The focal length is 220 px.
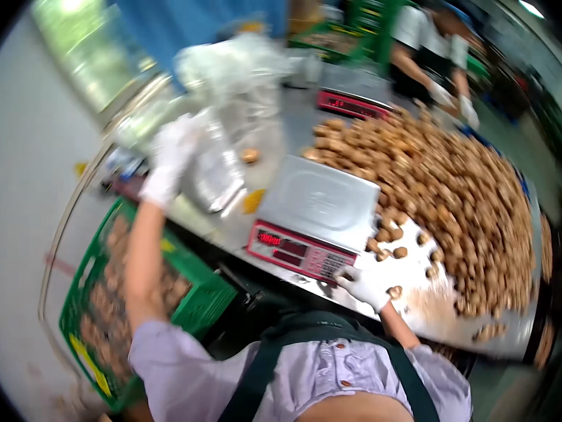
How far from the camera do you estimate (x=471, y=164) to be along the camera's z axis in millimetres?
491

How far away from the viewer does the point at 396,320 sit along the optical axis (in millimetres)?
365

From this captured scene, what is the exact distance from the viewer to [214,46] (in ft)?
1.426

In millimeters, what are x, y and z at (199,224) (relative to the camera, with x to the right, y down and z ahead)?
(-271, 43, 686)

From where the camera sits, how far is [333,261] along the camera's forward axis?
1.816 ft

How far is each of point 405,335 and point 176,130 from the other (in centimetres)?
62.3

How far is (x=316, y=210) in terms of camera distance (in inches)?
22.14

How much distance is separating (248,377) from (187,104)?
61.1 centimetres

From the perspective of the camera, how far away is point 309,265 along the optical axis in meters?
0.571

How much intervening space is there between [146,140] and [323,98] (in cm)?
72.2

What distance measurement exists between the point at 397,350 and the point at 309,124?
86.9 cm

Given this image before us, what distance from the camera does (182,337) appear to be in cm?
25.4

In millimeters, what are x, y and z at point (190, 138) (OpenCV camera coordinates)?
(-175, -140, 374)

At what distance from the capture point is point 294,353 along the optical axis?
255 millimetres

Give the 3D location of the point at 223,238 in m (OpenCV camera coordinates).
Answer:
(-0.179, 0.085, 0.659)

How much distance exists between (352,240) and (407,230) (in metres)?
0.233

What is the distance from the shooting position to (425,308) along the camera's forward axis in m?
0.528

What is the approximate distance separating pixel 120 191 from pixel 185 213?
0.419 meters
